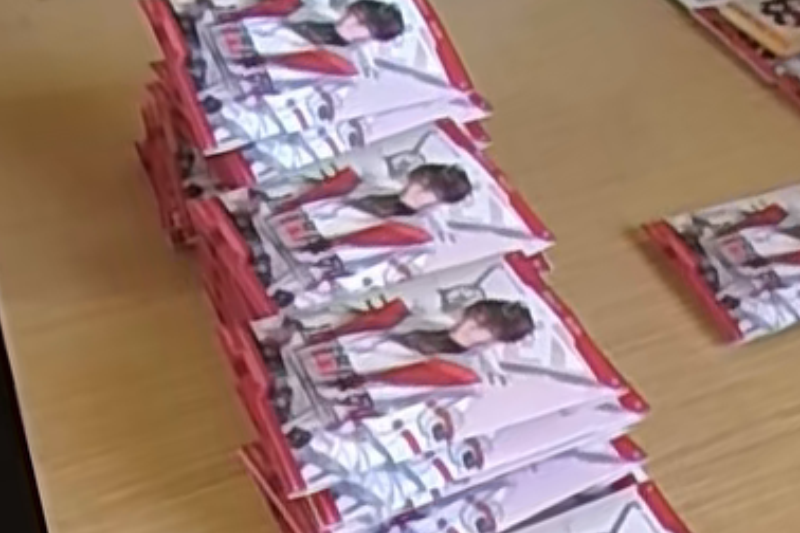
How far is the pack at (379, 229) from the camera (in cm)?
41.7
